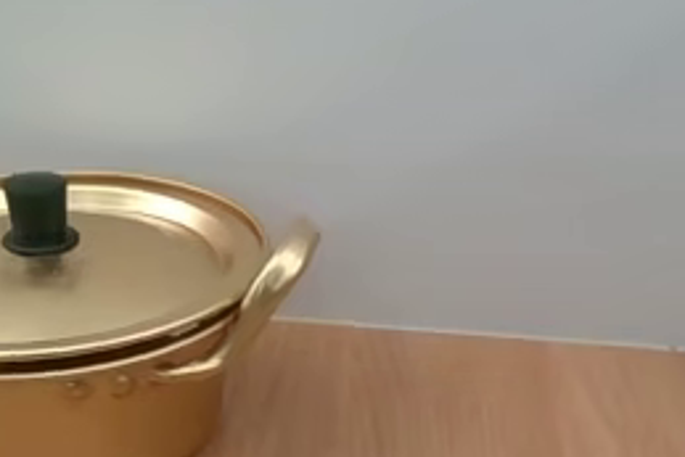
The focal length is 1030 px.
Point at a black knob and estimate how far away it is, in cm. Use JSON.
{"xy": [38, 215], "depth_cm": 37.3}
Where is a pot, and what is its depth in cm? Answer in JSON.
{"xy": [54, 431], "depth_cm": 33.9}
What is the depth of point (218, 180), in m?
0.48
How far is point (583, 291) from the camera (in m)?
0.49
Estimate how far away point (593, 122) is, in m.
0.45
